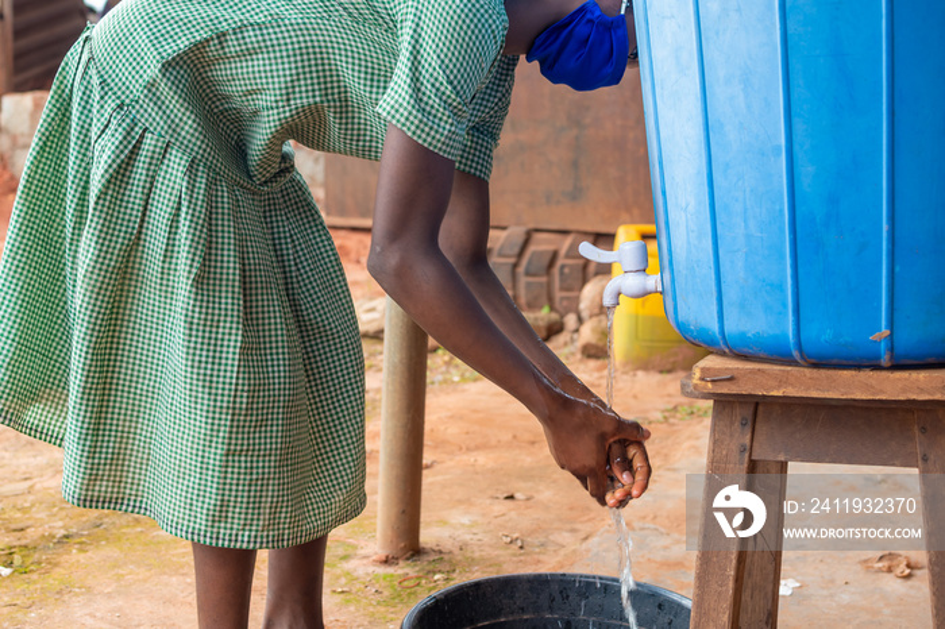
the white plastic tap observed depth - 184 cm
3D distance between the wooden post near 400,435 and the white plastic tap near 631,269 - 98 cm
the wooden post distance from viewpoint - 273 cm
